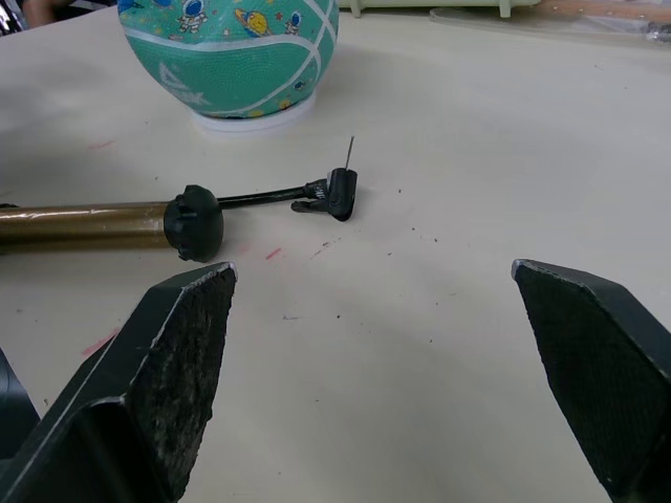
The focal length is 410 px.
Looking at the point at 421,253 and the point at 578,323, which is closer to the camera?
the point at 578,323

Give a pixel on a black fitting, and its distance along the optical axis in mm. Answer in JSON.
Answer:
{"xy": [340, 195], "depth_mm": 251}

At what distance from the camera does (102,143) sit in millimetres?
367

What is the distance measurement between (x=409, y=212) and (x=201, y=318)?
0.638ft

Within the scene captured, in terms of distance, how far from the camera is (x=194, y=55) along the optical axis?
0.295 m

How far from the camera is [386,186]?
27.8 centimetres

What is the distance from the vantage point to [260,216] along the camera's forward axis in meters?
0.268

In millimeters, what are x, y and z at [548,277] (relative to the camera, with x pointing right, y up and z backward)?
(46, -6, -88)

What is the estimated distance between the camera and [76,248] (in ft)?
0.850

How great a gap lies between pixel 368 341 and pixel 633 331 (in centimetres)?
13.5

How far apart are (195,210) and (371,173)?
4.89 inches

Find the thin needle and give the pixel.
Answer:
[350, 150]

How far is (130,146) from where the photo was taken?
358 millimetres

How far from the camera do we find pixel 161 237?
244 millimetres

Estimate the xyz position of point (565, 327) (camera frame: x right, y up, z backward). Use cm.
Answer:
(4.6, -1.5, -8.1)

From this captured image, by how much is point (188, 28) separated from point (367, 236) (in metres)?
0.205

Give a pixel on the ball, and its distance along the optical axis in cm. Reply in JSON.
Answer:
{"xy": [230, 52], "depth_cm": 29.0}

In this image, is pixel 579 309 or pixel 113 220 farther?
pixel 113 220

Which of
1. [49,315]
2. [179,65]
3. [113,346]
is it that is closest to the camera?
[113,346]

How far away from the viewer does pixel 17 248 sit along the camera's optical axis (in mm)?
262
